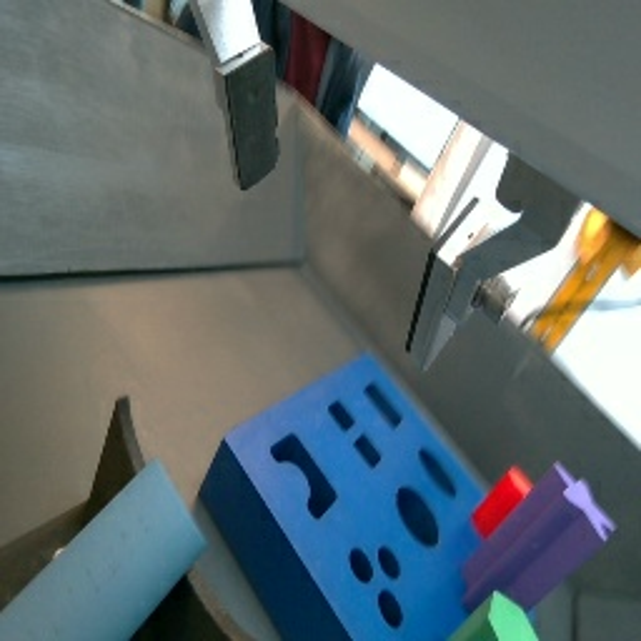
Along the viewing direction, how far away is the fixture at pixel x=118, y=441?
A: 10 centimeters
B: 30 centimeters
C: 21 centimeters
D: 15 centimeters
C

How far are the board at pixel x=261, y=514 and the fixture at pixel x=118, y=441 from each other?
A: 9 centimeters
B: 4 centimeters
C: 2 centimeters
A

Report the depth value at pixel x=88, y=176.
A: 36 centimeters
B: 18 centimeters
A

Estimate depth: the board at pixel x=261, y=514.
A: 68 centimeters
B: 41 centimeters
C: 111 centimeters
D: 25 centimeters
D

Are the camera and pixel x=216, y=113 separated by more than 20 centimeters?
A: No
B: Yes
B

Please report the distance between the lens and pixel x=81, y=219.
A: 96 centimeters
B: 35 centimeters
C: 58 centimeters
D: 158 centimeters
B

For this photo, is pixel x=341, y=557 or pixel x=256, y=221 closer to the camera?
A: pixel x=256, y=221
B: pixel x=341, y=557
B

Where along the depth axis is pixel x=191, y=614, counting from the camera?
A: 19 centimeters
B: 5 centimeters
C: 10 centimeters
A

